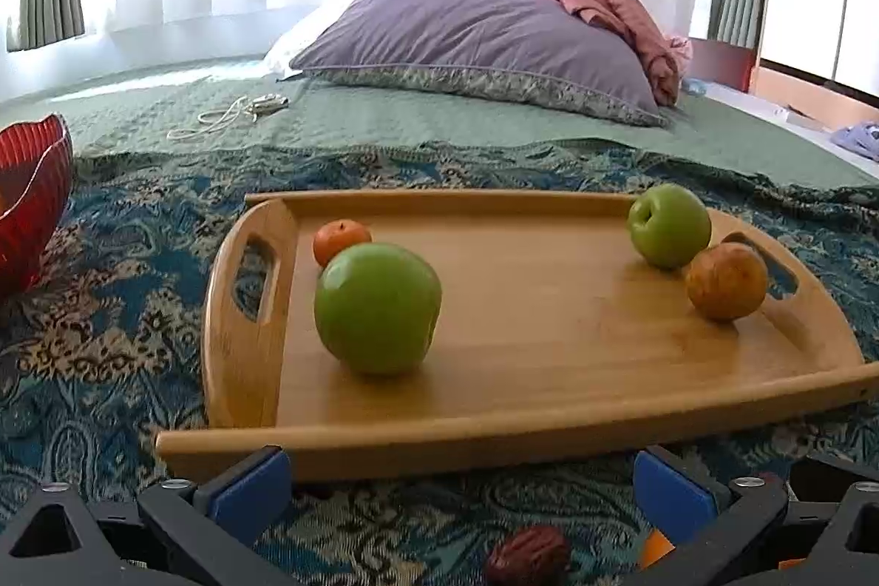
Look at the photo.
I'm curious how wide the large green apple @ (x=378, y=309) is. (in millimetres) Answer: Maybe 53 mm.
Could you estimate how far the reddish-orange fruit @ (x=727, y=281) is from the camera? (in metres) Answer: It's 0.287 m away.
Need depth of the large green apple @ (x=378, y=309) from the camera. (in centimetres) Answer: 22.1 cm.
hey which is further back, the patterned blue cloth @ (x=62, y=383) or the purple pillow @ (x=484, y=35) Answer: The purple pillow.
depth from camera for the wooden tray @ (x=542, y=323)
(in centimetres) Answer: It's about 29.6 cm away.
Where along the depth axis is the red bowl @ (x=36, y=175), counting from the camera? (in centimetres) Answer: The depth is 25.4 cm.
